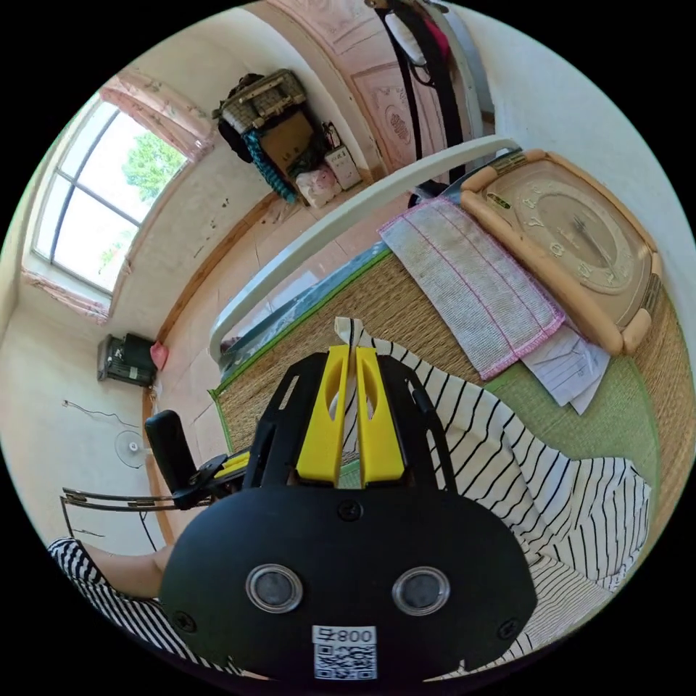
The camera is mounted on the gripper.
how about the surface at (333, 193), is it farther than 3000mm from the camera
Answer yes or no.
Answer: No
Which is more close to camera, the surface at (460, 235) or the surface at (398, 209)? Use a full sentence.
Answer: The surface at (460, 235) and the surface at (398, 209) differ in depth, and the closer of them is the surface at (460, 235).
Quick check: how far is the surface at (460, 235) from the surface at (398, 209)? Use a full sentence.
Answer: A straight line from the surface at (460, 235) to the surface at (398, 209) would be 1008mm long.
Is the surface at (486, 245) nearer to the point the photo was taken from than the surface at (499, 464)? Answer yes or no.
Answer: No
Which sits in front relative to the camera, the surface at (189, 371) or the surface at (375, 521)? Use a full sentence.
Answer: Comparing how far the surface at (189, 371) and the surface at (375, 521) are from the camera, the nearer is the surface at (375, 521).
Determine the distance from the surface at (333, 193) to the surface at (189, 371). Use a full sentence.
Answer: The distance of the surface at (333, 193) from the surface at (189, 371) is about 2106mm.
